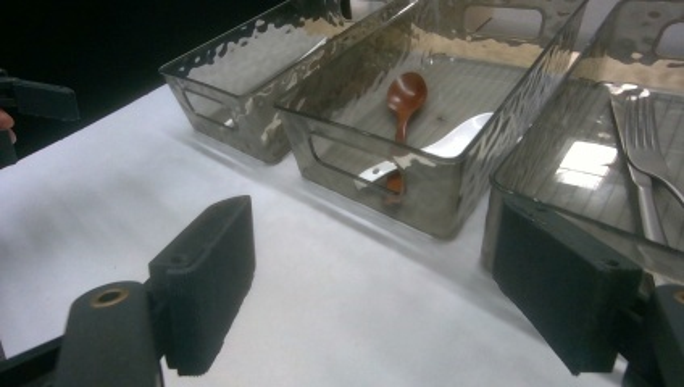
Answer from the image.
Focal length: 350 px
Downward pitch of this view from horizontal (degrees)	44°
